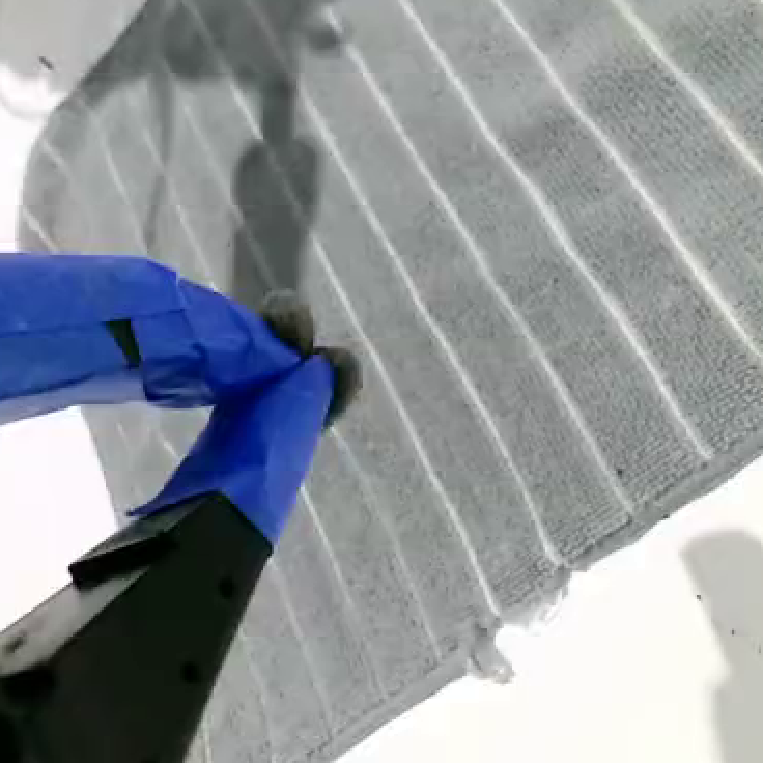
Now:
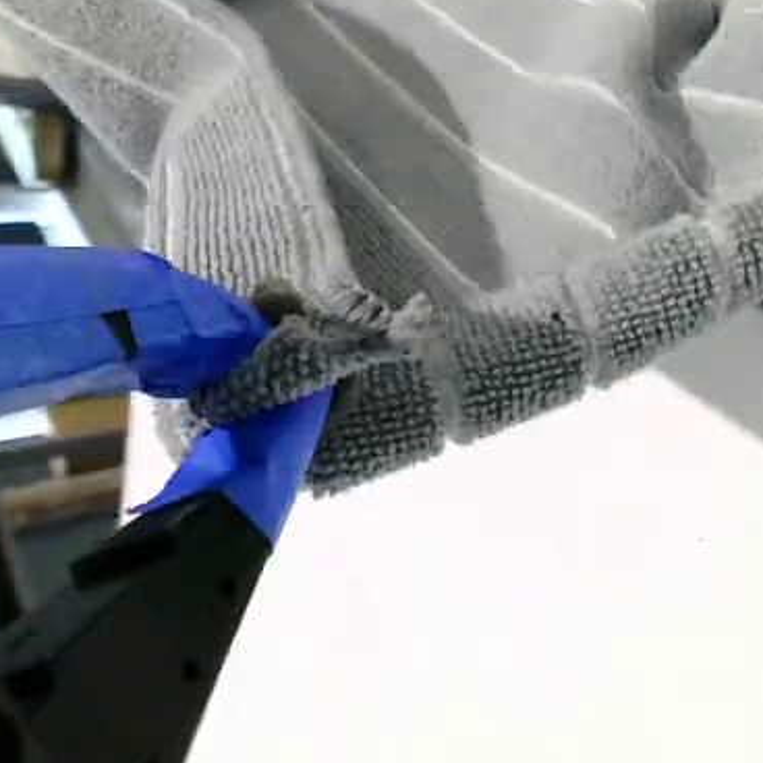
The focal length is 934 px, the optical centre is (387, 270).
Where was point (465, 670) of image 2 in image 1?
out of view
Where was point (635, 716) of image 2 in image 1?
out of view
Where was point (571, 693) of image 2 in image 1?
out of view
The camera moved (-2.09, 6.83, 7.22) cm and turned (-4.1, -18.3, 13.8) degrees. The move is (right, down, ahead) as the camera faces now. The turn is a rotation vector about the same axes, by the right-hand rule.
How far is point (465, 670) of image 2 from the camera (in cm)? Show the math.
In image 1: out of view, so can't triangulate
Estimated depth ≈ 37.8 cm
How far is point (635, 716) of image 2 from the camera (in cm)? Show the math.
In image 1: out of view, so can't triangulate
Estimated depth ≈ 29.7 cm
